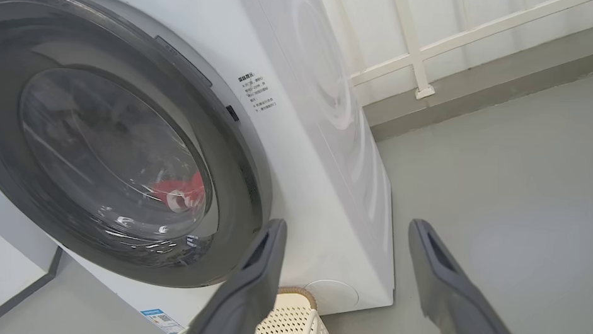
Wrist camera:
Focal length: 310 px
[request] Which sits in front relative to the camera, the spot at column 526, row 90 or the spot at column 24, row 140?
[reply] The spot at column 24, row 140.
[request] From this vantage point, how far off is the spot at column 44, row 65? In mm, please. A rough figure will do.
[reply] 422 mm.
[request] Compare the depth of the spot at column 130, row 52 and the spot at column 393, row 83; which is closer to the camera?
[reply] The spot at column 130, row 52.
[request] Which lies at a shorter distance from the camera: the spot at column 514, row 253 or the spot at column 486, row 103?
[reply] The spot at column 514, row 253.
[request] What's the spatial distance between the spot at column 24, row 140 and the spot at column 44, row 65? In mm, please. A rough figure will do.
[reply] 181 mm.
